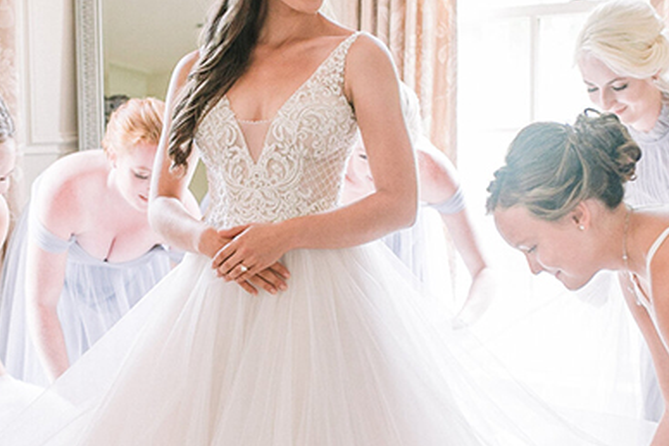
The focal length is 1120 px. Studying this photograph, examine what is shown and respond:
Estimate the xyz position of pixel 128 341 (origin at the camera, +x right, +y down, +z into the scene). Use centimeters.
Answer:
(-41, 23, 219)

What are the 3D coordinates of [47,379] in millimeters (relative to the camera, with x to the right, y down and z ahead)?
(-768, 419, 2960)

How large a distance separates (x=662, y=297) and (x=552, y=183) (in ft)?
0.77

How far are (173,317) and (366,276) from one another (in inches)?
14.4

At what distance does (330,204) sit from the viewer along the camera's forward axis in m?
2.08

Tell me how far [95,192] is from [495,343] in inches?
43.5

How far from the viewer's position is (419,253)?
317cm

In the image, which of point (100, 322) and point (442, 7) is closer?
point (100, 322)

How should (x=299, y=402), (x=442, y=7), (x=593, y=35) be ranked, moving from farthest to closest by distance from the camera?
1. (x=442, y=7)
2. (x=593, y=35)
3. (x=299, y=402)

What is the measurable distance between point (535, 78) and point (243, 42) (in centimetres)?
223

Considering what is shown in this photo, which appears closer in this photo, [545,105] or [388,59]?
[388,59]

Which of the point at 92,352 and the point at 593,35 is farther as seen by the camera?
the point at 593,35

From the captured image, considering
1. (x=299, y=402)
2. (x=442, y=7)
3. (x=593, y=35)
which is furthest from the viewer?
(x=442, y=7)

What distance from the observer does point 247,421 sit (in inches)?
74.3

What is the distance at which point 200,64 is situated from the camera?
85.3 inches

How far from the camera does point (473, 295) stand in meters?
2.93

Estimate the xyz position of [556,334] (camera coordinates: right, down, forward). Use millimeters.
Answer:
(578, 294, 2941)

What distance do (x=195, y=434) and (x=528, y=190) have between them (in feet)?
2.30

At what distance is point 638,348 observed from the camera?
2866 millimetres

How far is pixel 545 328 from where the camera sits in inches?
115

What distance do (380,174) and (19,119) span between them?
2.28 m

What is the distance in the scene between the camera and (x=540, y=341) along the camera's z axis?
2.92 m

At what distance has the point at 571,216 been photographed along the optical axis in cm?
174
